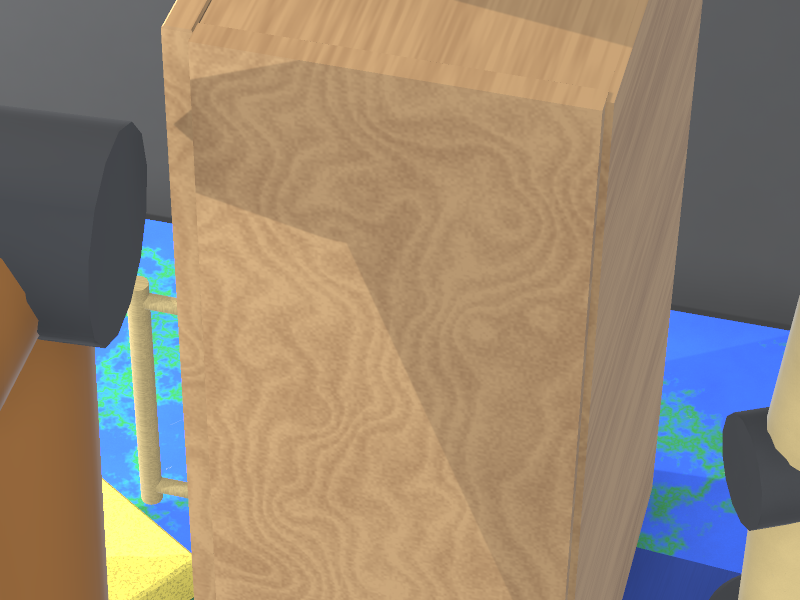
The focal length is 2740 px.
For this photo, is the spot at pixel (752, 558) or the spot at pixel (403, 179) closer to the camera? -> The spot at pixel (403, 179)
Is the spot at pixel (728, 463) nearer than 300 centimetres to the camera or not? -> Yes
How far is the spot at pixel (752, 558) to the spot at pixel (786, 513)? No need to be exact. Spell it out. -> Six centimetres
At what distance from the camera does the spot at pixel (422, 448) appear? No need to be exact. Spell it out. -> One hundred twenty-six centimetres
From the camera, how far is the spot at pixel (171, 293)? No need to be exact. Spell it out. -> One hundred seventy-six centimetres
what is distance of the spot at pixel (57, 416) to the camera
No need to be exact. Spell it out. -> One hundred seventeen centimetres
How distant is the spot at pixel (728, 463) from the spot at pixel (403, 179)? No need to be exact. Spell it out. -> Thirty-six centimetres
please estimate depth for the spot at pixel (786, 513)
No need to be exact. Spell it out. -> One hundred forty-one centimetres
